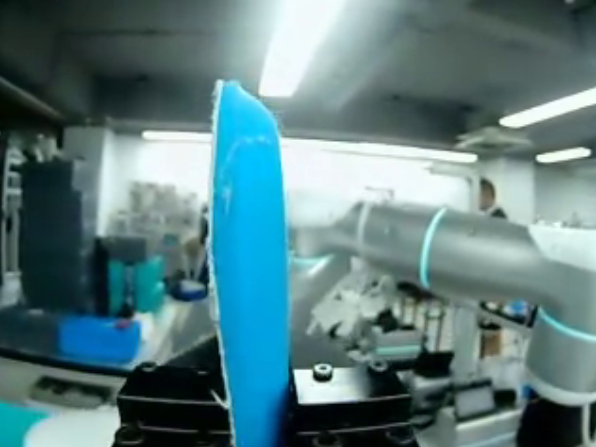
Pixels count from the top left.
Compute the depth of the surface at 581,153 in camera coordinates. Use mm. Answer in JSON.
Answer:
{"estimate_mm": 4759}
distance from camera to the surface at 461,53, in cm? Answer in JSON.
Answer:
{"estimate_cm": 329.7}
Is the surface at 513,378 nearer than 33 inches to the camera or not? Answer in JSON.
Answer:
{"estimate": false}
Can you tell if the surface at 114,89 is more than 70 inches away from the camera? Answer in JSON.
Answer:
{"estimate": true}
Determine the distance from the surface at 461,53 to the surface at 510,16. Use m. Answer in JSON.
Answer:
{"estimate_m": 0.896}
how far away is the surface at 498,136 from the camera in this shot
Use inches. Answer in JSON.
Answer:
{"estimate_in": 182.7}
